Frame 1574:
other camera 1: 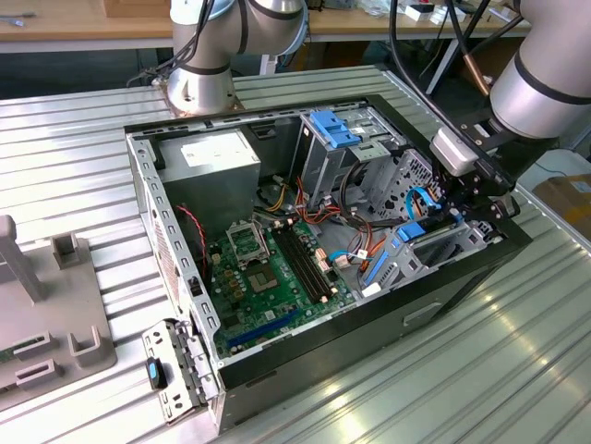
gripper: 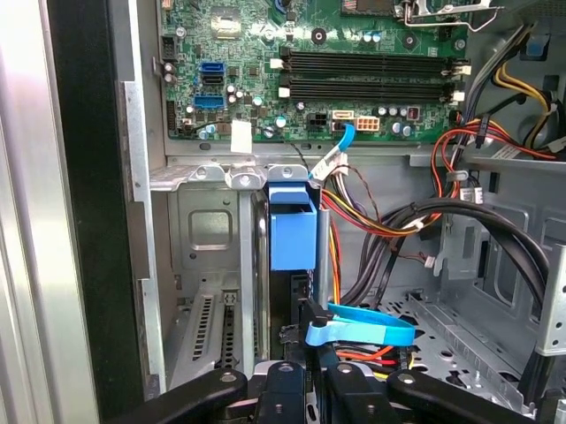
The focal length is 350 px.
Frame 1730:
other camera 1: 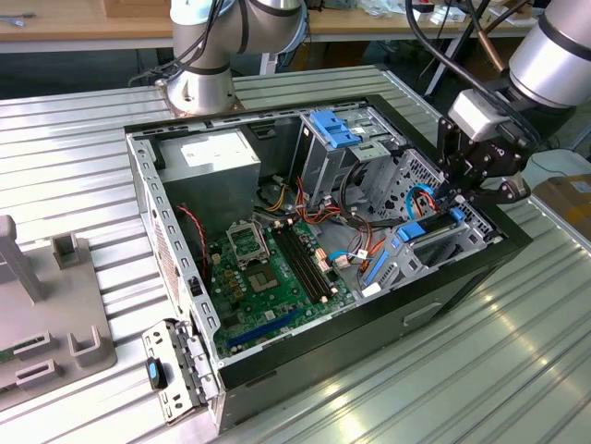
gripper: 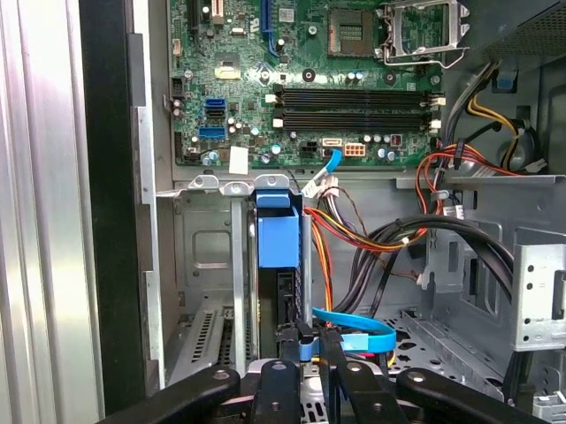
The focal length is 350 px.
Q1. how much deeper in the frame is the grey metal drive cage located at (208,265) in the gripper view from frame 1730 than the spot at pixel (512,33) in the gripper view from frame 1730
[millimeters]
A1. 84 mm.

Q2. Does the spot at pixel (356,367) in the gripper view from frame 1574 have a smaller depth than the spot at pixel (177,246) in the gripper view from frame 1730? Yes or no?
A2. Yes.

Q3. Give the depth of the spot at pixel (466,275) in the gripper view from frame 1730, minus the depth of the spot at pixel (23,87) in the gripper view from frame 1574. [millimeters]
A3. 82 mm.

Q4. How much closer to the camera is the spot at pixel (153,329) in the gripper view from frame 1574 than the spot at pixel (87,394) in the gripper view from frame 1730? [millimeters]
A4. 196 mm.

